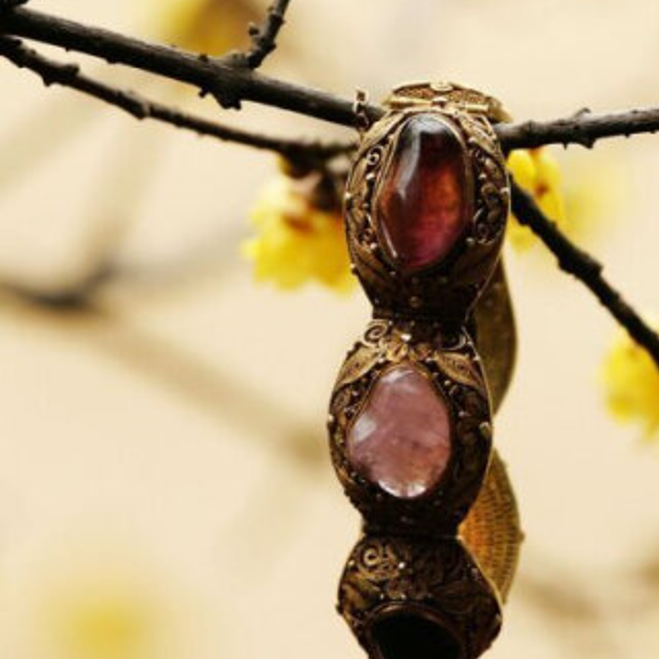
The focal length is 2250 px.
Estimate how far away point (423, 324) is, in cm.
23.2
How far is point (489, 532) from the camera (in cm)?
24.7
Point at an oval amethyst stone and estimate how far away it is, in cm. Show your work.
Pixel: (425, 194)
Opposite edges: (412, 272), (433, 114)
Size in pixels = sqrt((433 - 412)**2 + (272 - 114)**2) = 159 px
Physical size ~ 1.6 cm
Distance = focal length * physical size / size in pixels = 2250 * 1.6 / 159 = 22.6 cm
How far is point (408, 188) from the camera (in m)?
0.230
